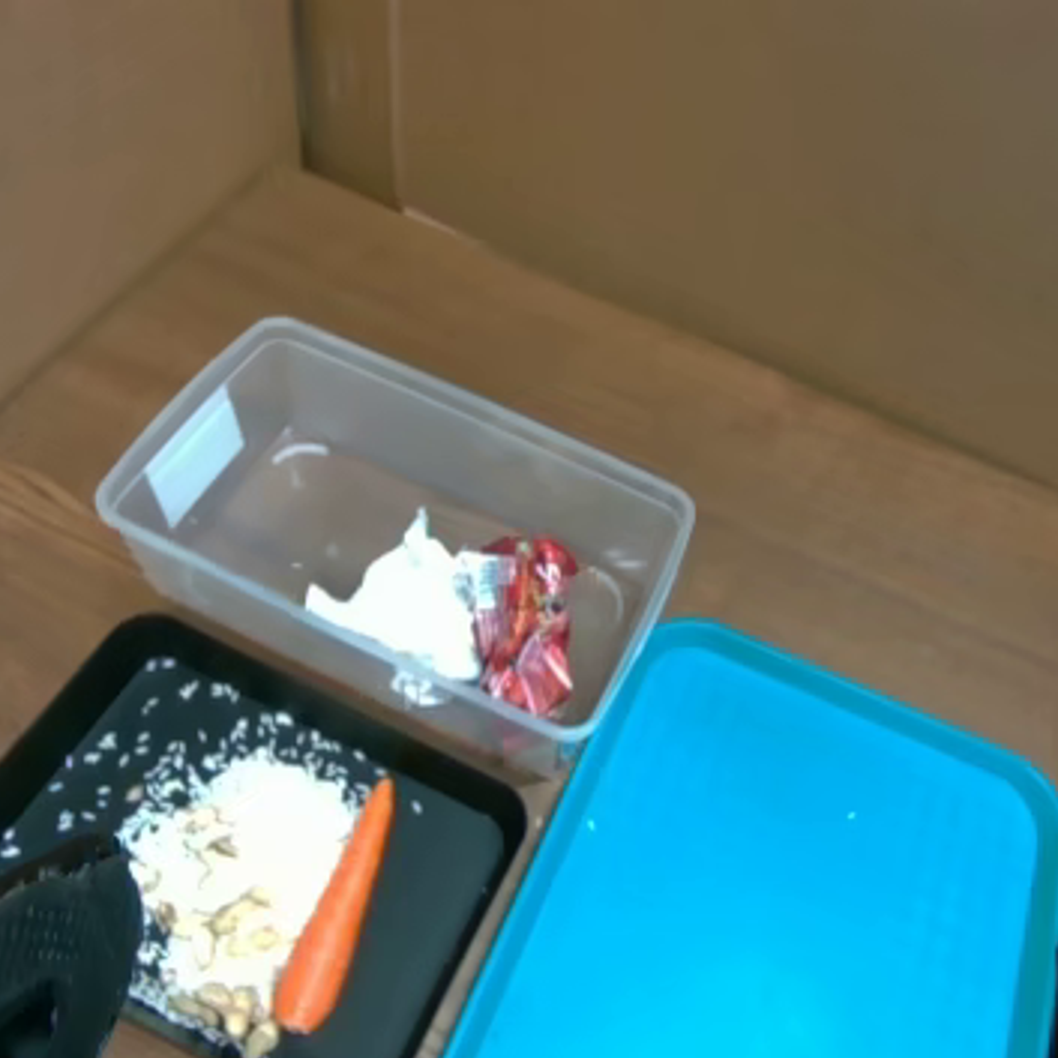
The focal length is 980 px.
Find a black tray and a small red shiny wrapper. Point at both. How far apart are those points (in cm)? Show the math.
Black tray: at (457, 837), depth ~ 56.9 cm
Small red shiny wrapper: at (523, 624), depth ~ 60.2 cm
Offset across the image ~ 12.7 cm
Depth offset = 60.2 - 56.9 = 3.3 cm
Distance = sqrt(offset across the image**2 + depth offset**2) = sqrt(12.7**2 + 3.3**2) = 13.1 cm
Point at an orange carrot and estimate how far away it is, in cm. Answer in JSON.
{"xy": [322, 948], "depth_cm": 51.3}
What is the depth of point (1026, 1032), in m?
0.55
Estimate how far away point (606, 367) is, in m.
0.80
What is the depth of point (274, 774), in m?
0.57
